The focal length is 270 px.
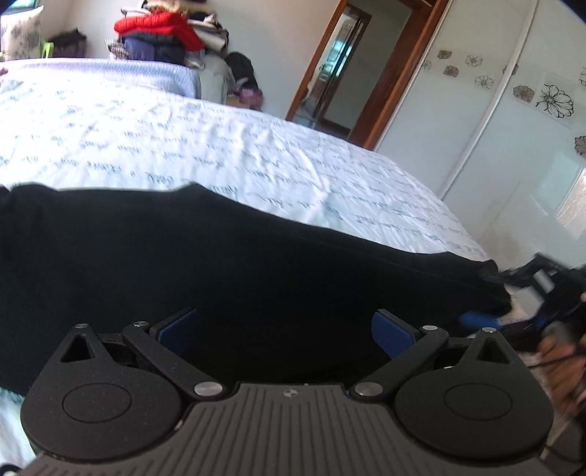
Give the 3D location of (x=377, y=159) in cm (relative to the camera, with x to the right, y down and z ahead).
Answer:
(26.4, -25.8, 75.9)

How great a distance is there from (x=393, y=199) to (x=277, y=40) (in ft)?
7.50

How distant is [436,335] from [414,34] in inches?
115.29

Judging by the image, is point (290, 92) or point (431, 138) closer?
point (431, 138)

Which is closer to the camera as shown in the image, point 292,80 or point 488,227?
point 488,227

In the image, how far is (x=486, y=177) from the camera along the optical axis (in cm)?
79.6

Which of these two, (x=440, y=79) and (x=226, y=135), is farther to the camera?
(x=440, y=79)

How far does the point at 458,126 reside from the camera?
960 millimetres

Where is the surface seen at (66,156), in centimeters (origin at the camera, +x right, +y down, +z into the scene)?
(-28.3, -11.4, 24.7)

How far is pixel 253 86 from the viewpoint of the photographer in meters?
2.06

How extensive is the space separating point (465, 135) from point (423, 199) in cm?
61.3

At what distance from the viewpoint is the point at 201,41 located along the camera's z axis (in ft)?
5.17

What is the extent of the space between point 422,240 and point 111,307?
1.516ft

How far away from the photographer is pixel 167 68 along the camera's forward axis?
86.9 cm

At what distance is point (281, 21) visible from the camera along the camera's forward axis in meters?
1.83

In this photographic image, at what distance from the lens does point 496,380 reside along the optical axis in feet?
0.17

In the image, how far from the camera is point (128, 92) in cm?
52.3

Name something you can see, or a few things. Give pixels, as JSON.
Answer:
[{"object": "flower-patterned wardrobe", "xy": [512, 110]}, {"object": "red jacket", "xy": [158, 25]}]
